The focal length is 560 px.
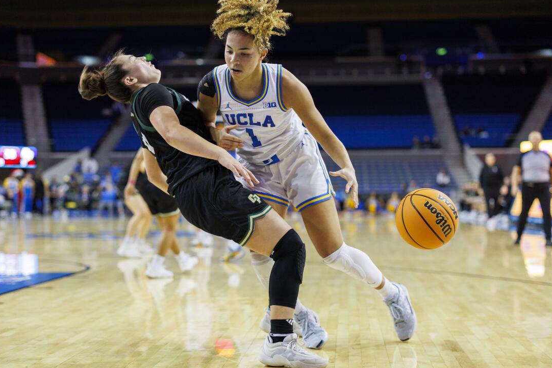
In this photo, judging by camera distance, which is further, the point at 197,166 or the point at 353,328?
the point at 353,328

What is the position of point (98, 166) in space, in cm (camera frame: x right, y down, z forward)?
(-800, -80, 2517)

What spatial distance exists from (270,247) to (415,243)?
4.01 feet

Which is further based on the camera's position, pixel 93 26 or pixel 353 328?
pixel 93 26

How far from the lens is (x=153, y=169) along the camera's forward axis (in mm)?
3124

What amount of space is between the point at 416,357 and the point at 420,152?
2320cm

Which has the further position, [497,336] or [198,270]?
[198,270]

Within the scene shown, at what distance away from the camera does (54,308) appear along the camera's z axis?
4.09 m

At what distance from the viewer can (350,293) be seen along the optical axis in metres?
4.81

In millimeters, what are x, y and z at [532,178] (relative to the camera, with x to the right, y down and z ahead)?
(3828, -83, 8453)

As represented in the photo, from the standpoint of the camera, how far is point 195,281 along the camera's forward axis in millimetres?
5441

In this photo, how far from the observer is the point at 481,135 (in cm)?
2558

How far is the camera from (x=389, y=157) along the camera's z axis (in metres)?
25.6

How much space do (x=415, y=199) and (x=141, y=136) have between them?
5.58 ft

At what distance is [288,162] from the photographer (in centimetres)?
314

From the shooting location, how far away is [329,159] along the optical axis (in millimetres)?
25479

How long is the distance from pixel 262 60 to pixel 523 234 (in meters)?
9.96

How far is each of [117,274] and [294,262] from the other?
3822mm

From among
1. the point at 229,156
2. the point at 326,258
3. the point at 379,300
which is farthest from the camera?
the point at 379,300

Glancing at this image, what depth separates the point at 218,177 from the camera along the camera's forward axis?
2698 millimetres

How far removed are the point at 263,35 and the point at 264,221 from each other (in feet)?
3.09

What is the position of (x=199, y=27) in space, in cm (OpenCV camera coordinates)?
(-406, -833, 2993)

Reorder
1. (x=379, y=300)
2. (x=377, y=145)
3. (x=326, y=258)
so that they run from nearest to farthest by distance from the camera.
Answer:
(x=326, y=258), (x=379, y=300), (x=377, y=145)
